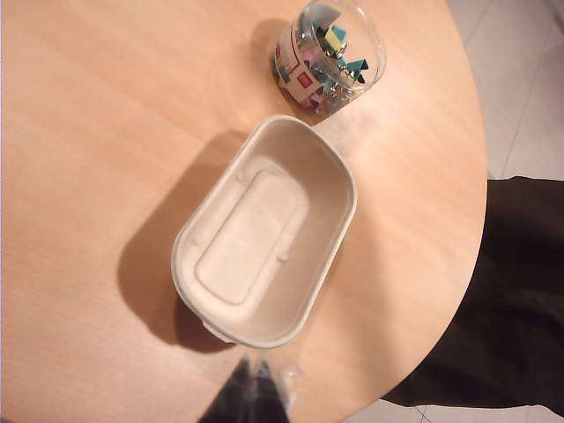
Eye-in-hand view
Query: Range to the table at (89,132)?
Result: 29.1 cm.
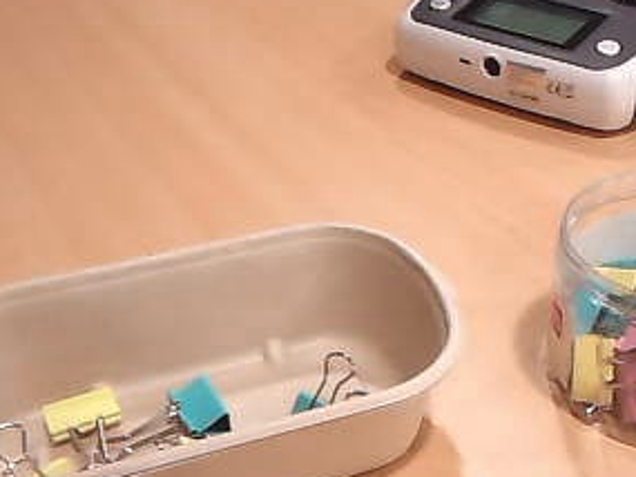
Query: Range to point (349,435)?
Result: 33.4 cm.
